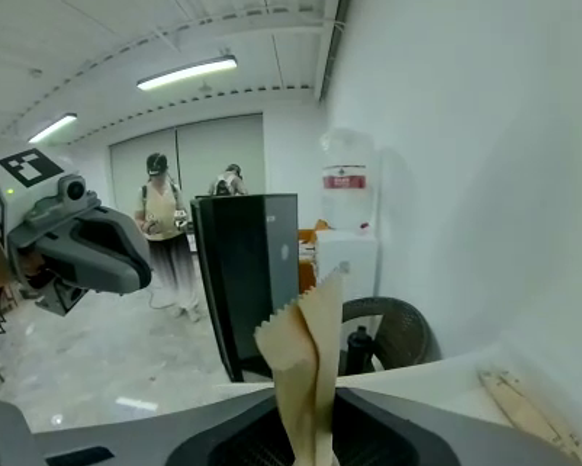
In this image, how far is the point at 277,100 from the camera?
3.600m

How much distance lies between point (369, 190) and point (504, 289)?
749 millimetres

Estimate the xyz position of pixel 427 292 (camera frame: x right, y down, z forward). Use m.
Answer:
(0.426, 0.175, 0.586)

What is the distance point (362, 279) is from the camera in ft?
3.265

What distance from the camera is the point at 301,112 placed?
11.801ft

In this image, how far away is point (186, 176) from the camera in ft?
13.146

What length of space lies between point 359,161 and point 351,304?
2.079 ft

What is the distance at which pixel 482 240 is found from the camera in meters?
0.368

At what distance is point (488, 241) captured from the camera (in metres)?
0.350

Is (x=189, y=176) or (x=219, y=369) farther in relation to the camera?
(x=189, y=176)

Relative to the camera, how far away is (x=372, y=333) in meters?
0.808

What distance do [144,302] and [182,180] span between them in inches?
101.11

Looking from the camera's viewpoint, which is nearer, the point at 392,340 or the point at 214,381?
the point at 392,340

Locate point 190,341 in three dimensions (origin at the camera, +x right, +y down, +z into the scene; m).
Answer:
(-0.787, 0.797, 1.482)

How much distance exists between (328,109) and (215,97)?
2065 millimetres

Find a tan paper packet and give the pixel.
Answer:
[305,369]

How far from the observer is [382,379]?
23.9 centimetres

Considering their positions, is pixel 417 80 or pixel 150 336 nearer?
pixel 417 80
